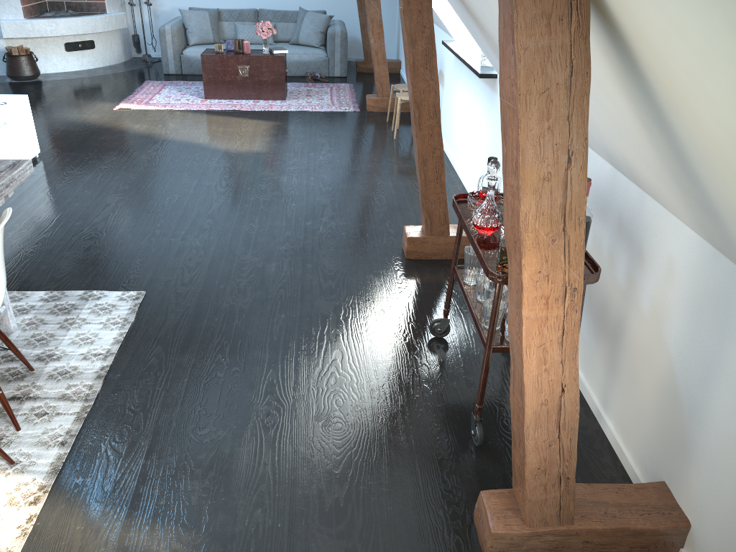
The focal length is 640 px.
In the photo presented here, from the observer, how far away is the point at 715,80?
39.9 inches

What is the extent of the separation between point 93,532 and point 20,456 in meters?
0.50

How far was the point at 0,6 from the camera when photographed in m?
7.81

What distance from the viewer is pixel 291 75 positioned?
851 centimetres

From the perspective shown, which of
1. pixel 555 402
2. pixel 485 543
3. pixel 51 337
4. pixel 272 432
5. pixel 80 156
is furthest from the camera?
pixel 80 156

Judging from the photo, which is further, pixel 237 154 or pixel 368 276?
pixel 237 154

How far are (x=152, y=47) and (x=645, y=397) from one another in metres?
8.98

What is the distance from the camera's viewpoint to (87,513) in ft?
6.91

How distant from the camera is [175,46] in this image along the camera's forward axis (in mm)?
8244

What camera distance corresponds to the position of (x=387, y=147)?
5811mm

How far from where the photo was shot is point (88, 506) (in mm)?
2132

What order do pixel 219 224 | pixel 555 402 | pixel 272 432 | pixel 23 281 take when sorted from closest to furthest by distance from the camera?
pixel 555 402, pixel 272 432, pixel 23 281, pixel 219 224

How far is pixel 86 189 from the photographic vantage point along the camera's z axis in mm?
4684

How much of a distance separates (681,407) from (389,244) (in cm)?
225

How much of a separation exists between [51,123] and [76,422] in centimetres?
466

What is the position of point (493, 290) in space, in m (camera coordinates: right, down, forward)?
(0.50, 0.06, 2.53)

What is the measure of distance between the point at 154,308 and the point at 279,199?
1.61m

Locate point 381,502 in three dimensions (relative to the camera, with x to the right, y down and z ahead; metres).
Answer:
(0.05, 0.78, 2.18)

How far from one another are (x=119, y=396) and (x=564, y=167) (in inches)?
80.9

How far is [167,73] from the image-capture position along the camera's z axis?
27.6ft

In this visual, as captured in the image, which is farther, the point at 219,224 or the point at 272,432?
the point at 219,224

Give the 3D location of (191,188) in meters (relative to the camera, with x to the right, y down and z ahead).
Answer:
(-1.32, -0.65, 4.76)

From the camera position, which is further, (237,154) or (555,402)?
(237,154)
